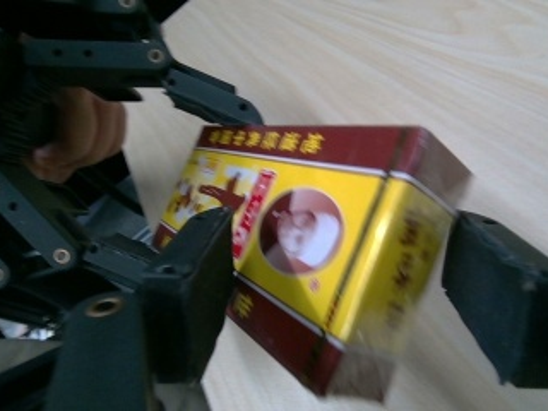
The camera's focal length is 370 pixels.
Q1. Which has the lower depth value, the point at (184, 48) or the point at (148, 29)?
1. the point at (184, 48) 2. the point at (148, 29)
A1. 2

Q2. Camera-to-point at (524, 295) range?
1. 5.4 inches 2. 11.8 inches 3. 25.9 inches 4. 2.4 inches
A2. 4

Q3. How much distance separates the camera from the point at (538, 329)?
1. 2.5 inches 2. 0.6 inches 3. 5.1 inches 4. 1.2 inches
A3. 1

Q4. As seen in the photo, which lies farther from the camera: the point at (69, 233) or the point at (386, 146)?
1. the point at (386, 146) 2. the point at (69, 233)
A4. 2

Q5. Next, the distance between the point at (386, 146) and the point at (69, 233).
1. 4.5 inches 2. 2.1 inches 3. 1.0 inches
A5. 1

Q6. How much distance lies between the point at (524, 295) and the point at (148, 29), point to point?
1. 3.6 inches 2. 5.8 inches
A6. 2

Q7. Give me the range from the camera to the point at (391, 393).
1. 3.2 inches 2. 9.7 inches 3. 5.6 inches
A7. 3

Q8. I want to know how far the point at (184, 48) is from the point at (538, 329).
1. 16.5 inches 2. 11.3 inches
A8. 1

